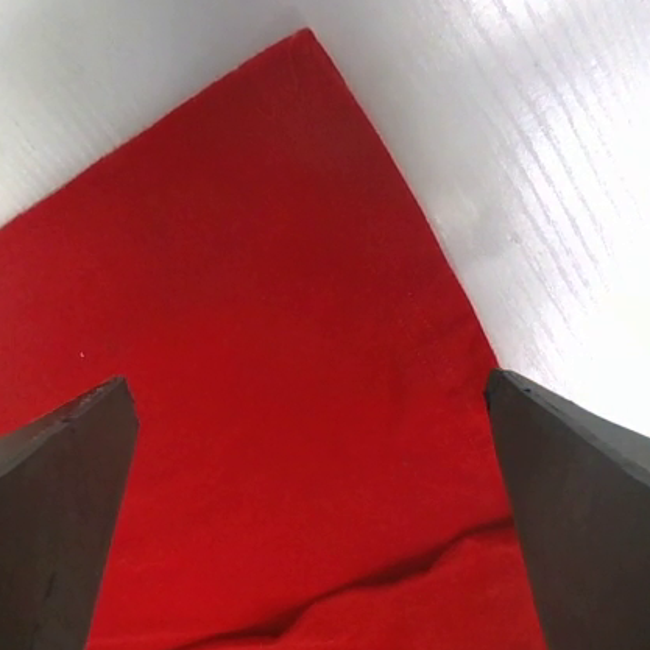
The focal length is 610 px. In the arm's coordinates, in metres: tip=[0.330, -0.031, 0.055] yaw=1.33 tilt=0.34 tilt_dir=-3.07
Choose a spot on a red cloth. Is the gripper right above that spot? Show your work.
Red cloth: pixel (243, 262)
Going straight down, the gripper lands at: (330, 294)
Error right in the picture: about -0.026 m
Error up in the picture: about 0.010 m
Picture right, in the arm's axes = (cos(yaw), sin(yaw)) = (cos(1.33), sin(1.33)) = (0.238, 0.971)
Picture up, in the arm's axes = (-sin(yaw), cos(yaw)) = (-0.971, 0.238)
Move = error right * picture right + error up * picture up = -0.026 * (0.238, 0.971) + 0.010 * (-0.971, 0.238) = (-0.016, -0.023) m
Goal = tip + move = (0.330, -0.031) + (-0.016, -0.023) = (0.314, -0.054) m
Distance to move = sqrt((-0.016)^2 + (-0.023)^2) = 0.028 m
Lined up (within 0.02 m)? 0.028 >= 0.02, so no
